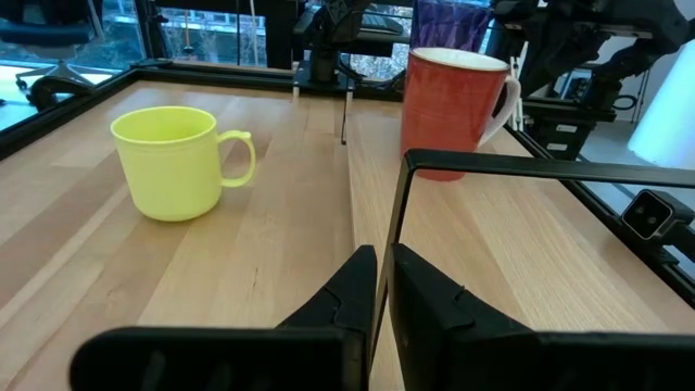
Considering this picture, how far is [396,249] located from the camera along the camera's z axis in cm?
9.6

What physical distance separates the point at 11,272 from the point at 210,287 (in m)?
0.155

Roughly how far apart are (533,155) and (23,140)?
74.5 cm

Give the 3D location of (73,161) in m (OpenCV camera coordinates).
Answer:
(-0.330, -0.045, 0.414)

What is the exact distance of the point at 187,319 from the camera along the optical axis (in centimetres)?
25.8

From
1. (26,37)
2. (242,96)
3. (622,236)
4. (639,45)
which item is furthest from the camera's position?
(26,37)

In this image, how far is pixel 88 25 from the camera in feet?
8.225

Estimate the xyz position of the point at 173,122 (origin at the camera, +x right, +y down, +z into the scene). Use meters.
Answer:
(-0.178, -0.077, 0.350)

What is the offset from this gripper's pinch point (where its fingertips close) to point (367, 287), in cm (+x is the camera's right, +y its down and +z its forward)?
(-0.7, -0.1, -3.6)

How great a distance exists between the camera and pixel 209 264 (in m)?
0.305

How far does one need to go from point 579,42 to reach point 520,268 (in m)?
0.250

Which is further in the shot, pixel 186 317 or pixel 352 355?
pixel 186 317

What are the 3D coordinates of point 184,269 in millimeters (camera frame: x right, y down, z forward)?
(-141, 60, 297)

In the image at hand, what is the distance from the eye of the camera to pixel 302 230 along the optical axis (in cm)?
35.7

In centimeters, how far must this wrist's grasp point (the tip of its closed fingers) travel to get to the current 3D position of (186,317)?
21.1

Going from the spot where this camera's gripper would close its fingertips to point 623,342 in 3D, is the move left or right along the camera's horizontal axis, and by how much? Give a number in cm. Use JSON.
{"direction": "right", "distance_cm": 1.7}

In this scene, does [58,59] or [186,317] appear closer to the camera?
[186,317]

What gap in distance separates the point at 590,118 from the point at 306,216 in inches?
29.62

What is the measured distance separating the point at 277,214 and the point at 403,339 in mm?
306

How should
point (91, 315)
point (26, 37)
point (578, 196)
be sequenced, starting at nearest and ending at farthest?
point (91, 315), point (578, 196), point (26, 37)

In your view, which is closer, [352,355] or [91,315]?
[352,355]

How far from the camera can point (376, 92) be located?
0.753 metres

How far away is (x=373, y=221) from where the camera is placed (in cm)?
31.7

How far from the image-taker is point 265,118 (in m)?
0.590

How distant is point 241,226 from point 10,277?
17.8 centimetres

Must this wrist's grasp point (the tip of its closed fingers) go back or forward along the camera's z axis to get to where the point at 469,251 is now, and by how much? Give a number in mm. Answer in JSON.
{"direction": "forward", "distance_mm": 186}

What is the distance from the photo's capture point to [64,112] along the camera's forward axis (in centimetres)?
49.8
